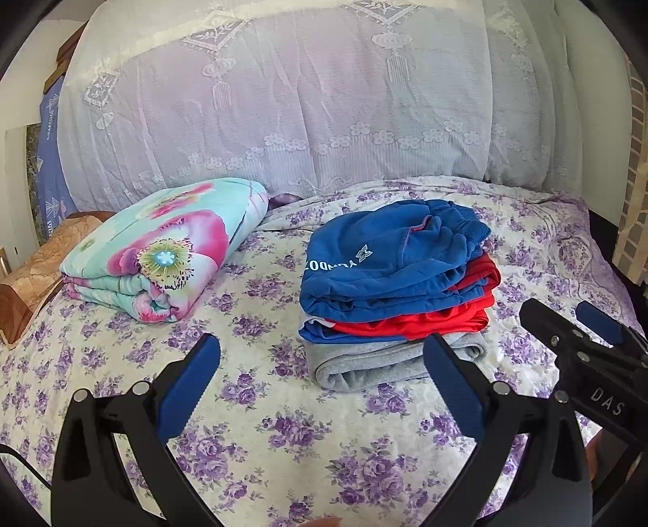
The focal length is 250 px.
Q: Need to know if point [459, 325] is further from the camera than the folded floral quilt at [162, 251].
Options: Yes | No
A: No
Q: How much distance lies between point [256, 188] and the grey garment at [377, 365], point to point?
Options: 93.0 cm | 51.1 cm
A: 51.1 cm
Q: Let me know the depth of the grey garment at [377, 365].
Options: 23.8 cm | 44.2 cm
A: 23.8 cm
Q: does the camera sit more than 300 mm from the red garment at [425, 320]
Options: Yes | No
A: No
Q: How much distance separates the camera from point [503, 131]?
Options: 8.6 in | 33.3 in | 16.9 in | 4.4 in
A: 16.9 in
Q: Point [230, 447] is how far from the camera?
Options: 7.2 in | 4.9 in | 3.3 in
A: 7.2 in
